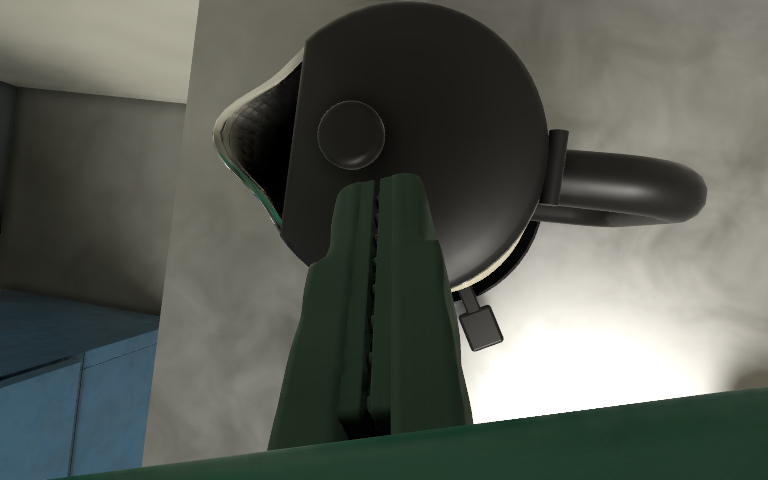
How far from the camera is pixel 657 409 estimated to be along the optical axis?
44 millimetres

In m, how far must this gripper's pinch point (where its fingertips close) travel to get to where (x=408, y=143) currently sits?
0.040

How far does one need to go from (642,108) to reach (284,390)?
39.5cm

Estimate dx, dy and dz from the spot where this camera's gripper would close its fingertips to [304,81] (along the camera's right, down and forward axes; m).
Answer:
(-0.033, -0.046, 0.047)

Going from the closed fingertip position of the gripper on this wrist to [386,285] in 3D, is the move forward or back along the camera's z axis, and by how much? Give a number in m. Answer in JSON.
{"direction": "back", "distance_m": 0.057}

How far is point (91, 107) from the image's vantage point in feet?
4.712

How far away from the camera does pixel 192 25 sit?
0.765 meters

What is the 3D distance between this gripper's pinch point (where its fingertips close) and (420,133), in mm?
42

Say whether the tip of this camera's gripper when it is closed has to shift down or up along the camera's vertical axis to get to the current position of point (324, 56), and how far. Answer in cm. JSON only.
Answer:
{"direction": "up", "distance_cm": 5.4}

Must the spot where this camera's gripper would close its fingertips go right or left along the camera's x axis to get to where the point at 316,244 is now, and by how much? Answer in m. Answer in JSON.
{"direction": "left", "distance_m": 0.028}

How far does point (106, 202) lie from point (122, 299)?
296mm

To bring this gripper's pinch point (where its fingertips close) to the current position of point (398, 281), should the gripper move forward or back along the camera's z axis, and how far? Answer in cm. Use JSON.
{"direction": "back", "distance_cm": 5.8}

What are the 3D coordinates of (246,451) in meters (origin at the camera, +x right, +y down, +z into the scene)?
(-0.124, 0.191, 0.429)

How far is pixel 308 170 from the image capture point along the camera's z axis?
18.9 centimetres

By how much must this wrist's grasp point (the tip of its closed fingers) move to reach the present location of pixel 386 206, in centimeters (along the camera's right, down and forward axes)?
(-0.1, 1.0, -3.4)

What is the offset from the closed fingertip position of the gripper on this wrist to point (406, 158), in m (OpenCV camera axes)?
(0.007, -0.013, 0.035)

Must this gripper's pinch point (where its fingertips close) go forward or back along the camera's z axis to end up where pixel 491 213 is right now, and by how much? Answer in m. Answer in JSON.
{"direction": "forward", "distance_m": 0.033}

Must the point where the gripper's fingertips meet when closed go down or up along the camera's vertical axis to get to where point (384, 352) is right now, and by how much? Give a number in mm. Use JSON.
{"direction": "down", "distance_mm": 36}

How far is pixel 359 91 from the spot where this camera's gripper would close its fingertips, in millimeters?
56

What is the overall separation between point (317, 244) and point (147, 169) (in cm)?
140.9
